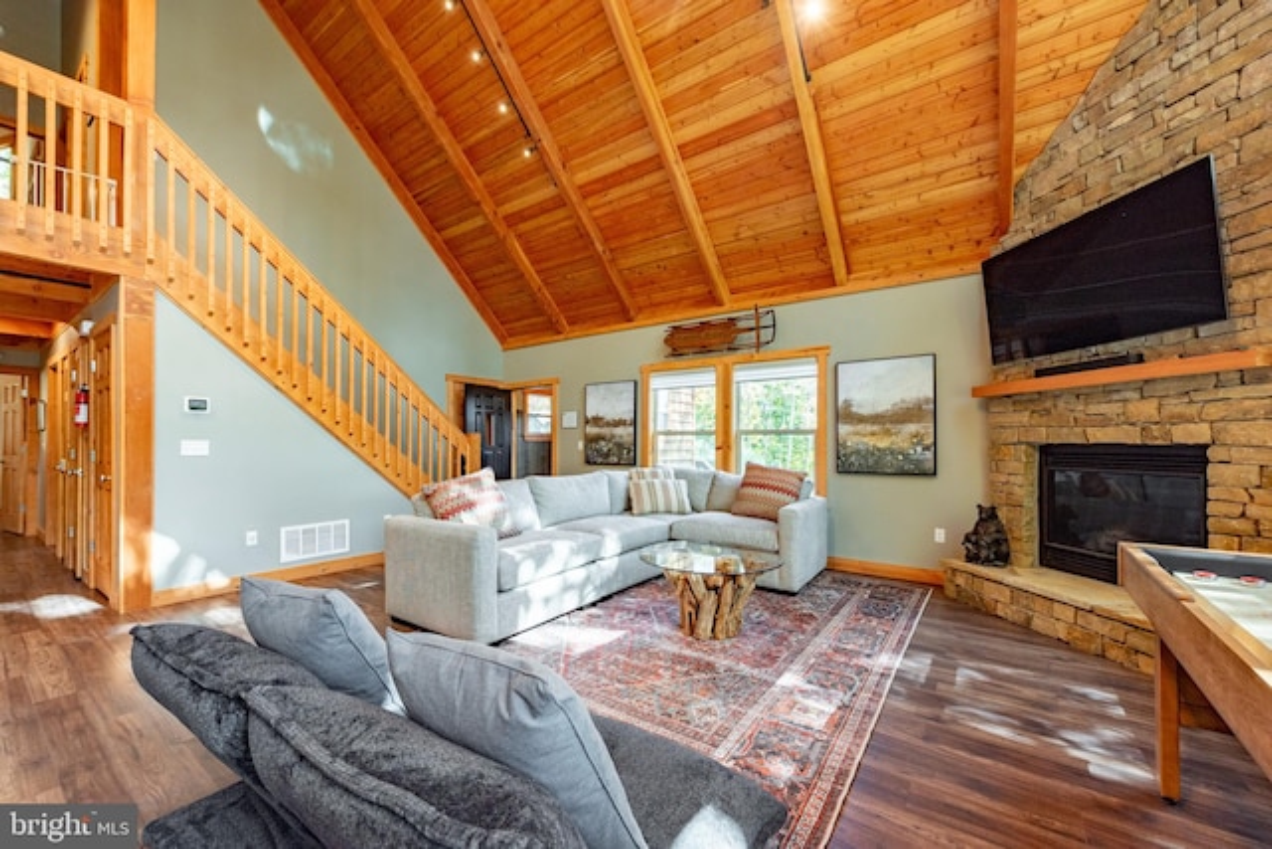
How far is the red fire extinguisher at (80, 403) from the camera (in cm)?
415.2
